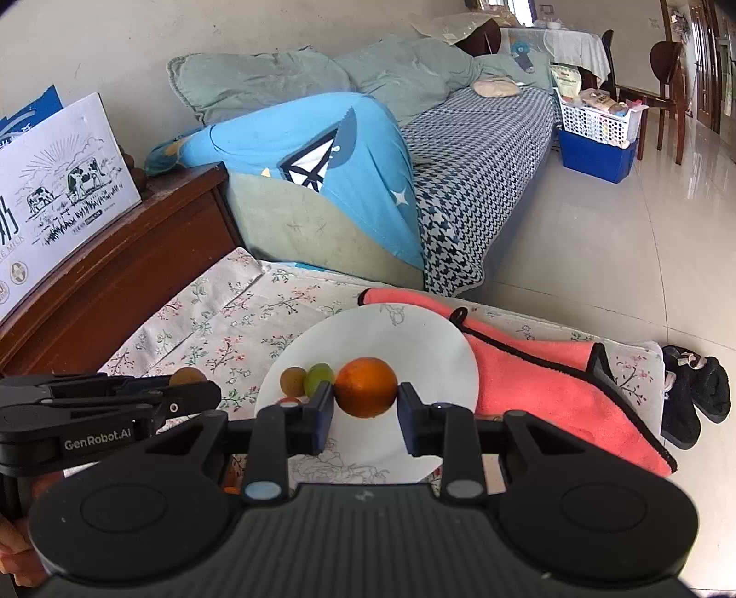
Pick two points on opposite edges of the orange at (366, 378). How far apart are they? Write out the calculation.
True size: about 2.5 cm
Edges: (366, 357), (366, 417)
Size in pixels = 417 - 357 = 60 px
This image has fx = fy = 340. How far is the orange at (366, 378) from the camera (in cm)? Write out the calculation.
Depth = focal length * true size / size in pixels = 340 * 2.5 / 60 = 14.2 cm
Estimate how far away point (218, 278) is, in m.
0.498
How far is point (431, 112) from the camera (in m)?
1.057
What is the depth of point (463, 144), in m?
0.696
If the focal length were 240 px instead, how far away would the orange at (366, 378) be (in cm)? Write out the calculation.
Depth = focal length * true size / size in pixels = 240 * 2.5 / 60 = 10.0 cm
